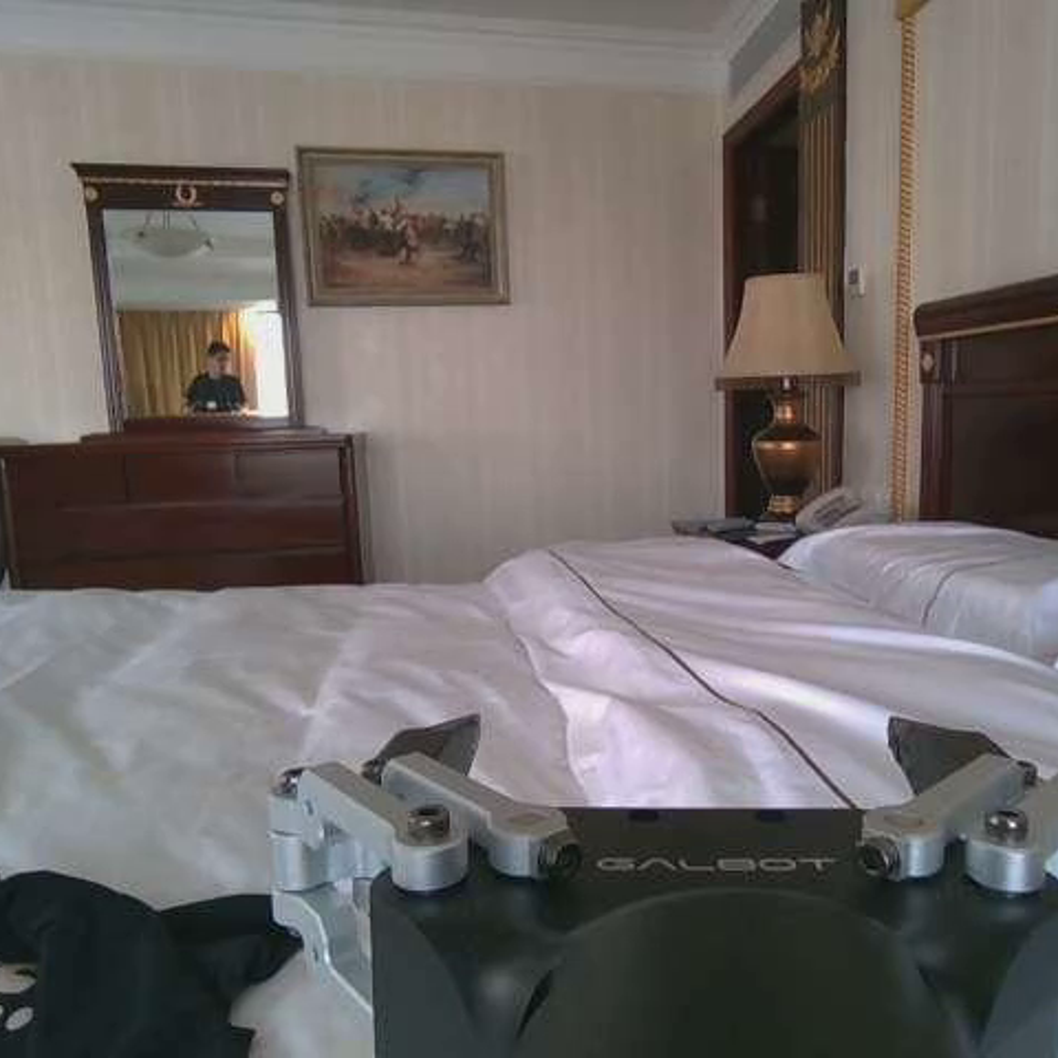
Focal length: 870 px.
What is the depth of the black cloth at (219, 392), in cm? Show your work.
Physical size ≈ 21.3 cm
Edge pixels: (186, 392), (243, 392)
Apparent size = 243 - 186 = 57 px
Distance from the camera = focal length × physical size / apparent size = 870 × 21.3 / 57 = 325.1 cm
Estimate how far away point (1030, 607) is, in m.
1.269
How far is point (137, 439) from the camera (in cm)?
298.6
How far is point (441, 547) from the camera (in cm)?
365.1
